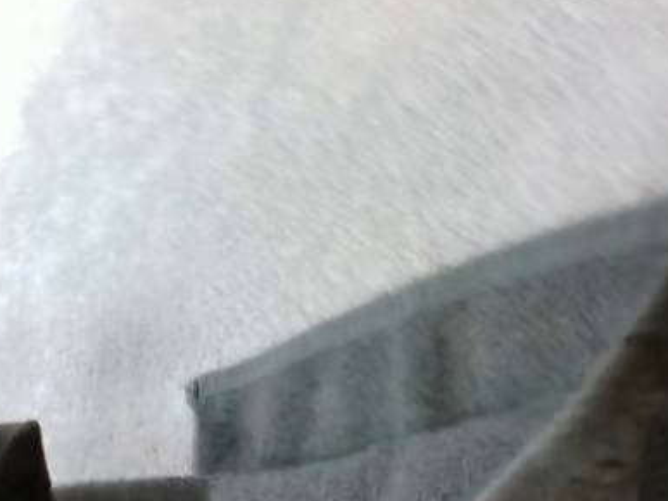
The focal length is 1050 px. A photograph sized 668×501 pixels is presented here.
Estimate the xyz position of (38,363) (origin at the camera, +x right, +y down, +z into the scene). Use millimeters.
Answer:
(-145, 56, 513)

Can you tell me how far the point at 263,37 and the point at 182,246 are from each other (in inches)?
3.46

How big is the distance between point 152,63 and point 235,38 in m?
0.067

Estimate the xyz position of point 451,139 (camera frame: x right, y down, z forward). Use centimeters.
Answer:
(2.8, -2.7, 25.3)

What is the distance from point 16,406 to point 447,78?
0.367m

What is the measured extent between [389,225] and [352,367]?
0.131 ft

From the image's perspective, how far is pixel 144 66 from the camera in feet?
1.341

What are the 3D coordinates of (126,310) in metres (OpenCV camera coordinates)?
(-0.083, 0.024, 0.420)

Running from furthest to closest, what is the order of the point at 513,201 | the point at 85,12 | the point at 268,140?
the point at 85,12, the point at 268,140, the point at 513,201

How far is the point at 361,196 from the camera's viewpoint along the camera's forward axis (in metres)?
0.284

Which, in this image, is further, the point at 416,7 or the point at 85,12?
the point at 85,12

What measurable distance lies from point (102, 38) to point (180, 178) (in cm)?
10.0

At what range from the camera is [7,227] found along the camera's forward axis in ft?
1.851

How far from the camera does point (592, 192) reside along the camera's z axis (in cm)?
21.7

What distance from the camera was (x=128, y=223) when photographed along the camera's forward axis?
1.381 ft

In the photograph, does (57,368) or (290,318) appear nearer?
(290,318)

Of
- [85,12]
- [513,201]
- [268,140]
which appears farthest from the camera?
[85,12]

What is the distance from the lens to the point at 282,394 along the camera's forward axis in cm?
31.5

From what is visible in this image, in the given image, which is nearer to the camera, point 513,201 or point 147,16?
point 513,201

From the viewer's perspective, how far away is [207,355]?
360mm

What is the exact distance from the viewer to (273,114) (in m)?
0.324

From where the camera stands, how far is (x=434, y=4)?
25.9 centimetres

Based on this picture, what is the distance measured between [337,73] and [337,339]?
0.074 metres
